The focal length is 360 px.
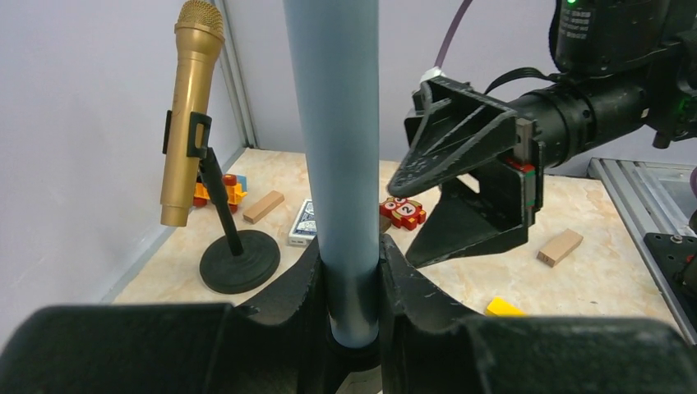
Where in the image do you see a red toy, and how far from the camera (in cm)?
(403, 212), 56.7 cm

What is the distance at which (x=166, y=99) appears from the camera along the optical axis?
583 millimetres

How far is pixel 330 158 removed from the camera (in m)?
0.08

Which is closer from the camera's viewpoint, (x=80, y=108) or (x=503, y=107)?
(x=503, y=107)

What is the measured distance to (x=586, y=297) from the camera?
0.45 metres

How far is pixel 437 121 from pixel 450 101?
1.8 centimetres

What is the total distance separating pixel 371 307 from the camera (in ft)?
0.40

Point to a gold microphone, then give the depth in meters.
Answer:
(191, 107), 0.356 meters

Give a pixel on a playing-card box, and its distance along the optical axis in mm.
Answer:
[304,222], 556 mm

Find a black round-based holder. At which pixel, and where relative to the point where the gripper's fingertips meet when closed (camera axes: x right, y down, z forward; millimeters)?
(240, 261), offset (-159, 71, 347)

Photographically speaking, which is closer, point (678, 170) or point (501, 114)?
point (501, 114)

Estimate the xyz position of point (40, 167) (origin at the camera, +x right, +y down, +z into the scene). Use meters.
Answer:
(-0.362, -0.034, 0.405)

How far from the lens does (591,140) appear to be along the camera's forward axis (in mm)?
244

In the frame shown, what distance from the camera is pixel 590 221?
1.830ft

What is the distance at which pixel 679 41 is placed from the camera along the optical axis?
22.1cm

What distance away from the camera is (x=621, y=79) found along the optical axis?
0.792 feet

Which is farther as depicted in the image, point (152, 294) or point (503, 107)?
point (152, 294)

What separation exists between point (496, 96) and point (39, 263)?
0.73 metres

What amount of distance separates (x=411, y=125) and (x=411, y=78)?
15.19 inches

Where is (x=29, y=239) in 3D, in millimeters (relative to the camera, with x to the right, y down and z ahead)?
(-371, 48, 401)

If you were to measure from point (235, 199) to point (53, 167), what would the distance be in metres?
0.24
